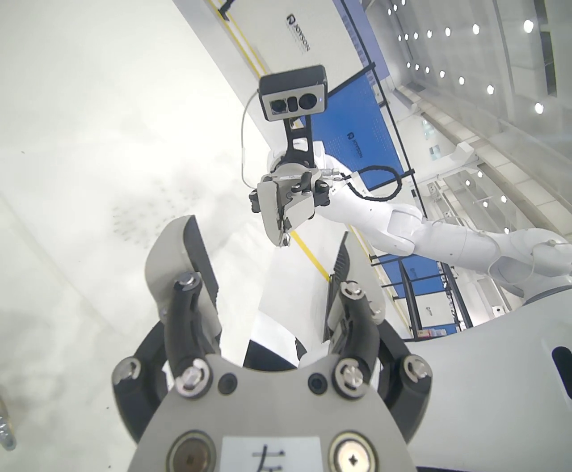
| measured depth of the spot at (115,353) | 21.2cm |
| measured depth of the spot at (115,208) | 24.9cm |
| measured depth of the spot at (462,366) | 33.6cm |
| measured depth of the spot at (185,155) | 36.4cm |
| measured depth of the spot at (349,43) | 222.5cm |
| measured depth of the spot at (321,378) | 6.0cm |
